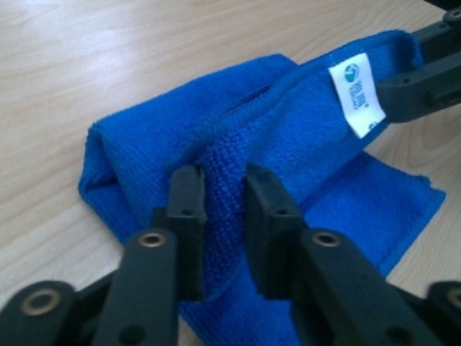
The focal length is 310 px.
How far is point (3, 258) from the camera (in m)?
0.130
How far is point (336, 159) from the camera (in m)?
0.138
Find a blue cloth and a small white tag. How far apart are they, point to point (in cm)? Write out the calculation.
Blue cloth: at (255, 113), depth ≈ 10.0 cm
Small white tag: at (350, 74), depth ≈ 13.5 cm
Offset across the image ≈ 5.5 cm
Depth offset = 13.5 - 10.0 = 3.5 cm
Straight-line distance = sqrt(offset across the image^2 + depth offset^2) = sqrt(5.5^2 + 3.5^2) = 6.5 cm
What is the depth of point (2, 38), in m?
0.219
